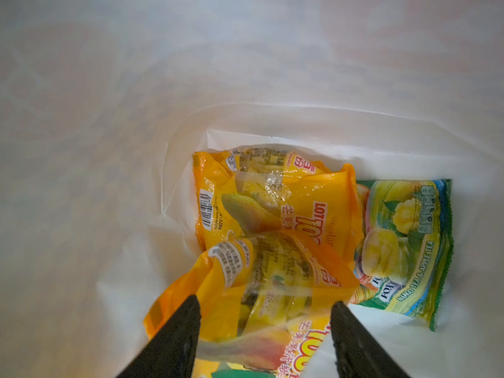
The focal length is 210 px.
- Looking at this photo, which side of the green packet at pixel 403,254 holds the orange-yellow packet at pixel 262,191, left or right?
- left
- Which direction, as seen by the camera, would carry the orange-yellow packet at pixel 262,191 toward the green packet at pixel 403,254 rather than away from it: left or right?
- right
